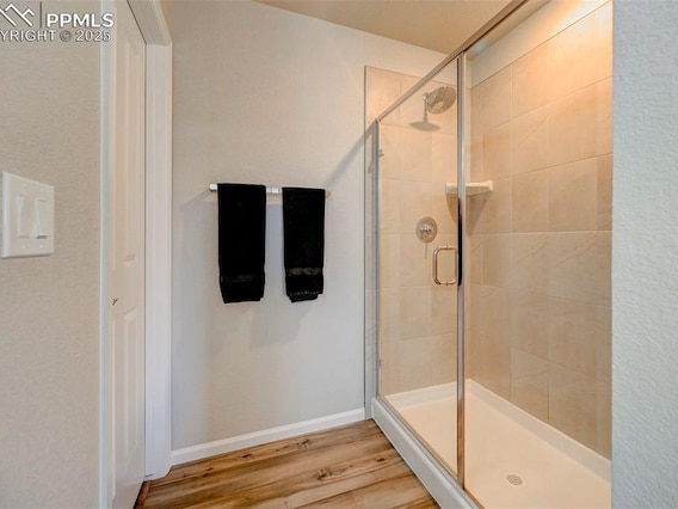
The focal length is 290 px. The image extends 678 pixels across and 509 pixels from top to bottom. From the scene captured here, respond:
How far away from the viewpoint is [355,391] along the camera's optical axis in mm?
1849

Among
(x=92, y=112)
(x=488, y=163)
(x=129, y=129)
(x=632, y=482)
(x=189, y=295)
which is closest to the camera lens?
(x=632, y=482)

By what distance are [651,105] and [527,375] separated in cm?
176

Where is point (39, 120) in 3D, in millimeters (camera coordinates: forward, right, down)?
(523, -518, -234)

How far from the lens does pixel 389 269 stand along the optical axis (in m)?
1.88

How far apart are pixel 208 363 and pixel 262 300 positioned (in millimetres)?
417

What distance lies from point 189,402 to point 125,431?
0.38 m

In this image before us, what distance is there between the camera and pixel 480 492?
125 cm

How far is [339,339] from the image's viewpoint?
1805 millimetres

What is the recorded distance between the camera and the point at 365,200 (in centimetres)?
186

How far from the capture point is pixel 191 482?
140 cm

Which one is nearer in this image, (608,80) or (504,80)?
(608,80)

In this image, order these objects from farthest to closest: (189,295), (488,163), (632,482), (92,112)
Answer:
(488,163) > (189,295) > (92,112) > (632,482)

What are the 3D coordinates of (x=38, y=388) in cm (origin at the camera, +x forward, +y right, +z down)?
(51, -51, 23)

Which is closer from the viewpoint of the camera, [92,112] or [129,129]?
[92,112]

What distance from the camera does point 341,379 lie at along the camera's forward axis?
5.96 ft

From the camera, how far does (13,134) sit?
0.46 meters

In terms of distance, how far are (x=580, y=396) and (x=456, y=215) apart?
1079 millimetres

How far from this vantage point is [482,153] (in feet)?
6.25

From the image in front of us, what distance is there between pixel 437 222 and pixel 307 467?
149 centimetres

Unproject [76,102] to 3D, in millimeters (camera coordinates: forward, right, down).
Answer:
(642, -558, -326)

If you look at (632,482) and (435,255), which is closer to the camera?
(632,482)

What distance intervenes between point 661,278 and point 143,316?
1.66m
